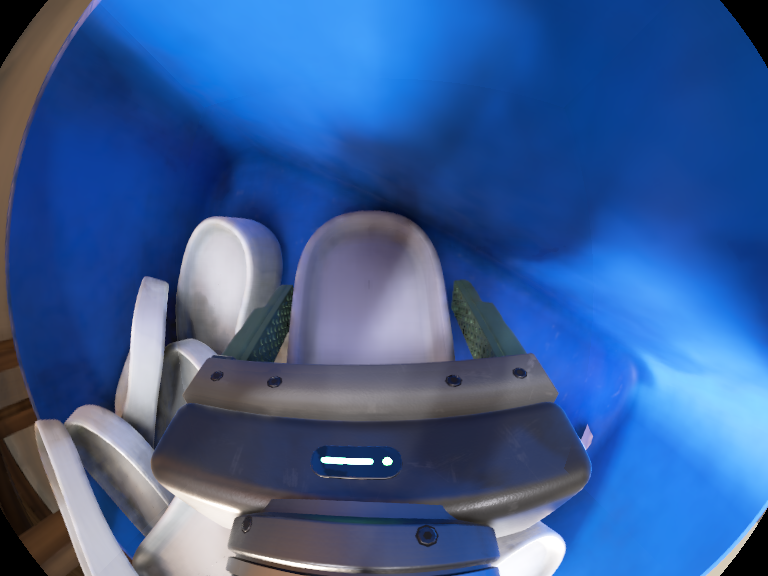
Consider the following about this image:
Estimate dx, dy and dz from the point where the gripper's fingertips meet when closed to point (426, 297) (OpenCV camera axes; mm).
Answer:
(30, 0, -17)

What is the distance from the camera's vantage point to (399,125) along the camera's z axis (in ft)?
0.241

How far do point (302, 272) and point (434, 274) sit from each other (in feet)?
0.237

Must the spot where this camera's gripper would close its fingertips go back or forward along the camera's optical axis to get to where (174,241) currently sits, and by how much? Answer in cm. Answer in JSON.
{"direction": "forward", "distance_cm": 3.7}

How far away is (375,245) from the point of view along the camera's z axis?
0.538 feet

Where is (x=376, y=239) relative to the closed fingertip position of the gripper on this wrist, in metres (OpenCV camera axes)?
(0.002, -0.036, 0.002)

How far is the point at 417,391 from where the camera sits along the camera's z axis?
0.066 meters

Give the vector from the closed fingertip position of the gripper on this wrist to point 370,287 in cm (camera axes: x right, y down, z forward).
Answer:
(-0.1, -0.5, -1.3)

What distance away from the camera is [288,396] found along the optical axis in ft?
0.210

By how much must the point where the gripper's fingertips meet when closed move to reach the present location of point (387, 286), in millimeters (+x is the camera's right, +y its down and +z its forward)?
(9, -6, -12)

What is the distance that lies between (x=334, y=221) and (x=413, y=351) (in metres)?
0.089

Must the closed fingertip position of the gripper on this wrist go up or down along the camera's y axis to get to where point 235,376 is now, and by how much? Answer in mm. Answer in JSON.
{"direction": "down", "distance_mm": 22}

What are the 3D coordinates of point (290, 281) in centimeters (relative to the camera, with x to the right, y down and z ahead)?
(-7.9, -0.6, 21.7)

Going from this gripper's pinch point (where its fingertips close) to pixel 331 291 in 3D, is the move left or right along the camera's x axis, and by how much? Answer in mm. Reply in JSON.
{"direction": "left", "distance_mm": 23}

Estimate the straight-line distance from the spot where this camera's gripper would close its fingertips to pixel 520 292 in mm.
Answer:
114

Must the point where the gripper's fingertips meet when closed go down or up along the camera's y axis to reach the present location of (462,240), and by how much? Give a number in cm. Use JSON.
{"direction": "up", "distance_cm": 3.8}

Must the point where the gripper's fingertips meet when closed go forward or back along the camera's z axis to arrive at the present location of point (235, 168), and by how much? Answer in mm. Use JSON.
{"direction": "forward", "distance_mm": 49}

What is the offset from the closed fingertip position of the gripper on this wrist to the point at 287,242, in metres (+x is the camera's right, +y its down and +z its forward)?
(-0.075, -0.044, 0.050)

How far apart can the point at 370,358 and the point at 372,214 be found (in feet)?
0.282

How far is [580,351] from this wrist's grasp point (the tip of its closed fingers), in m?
0.186
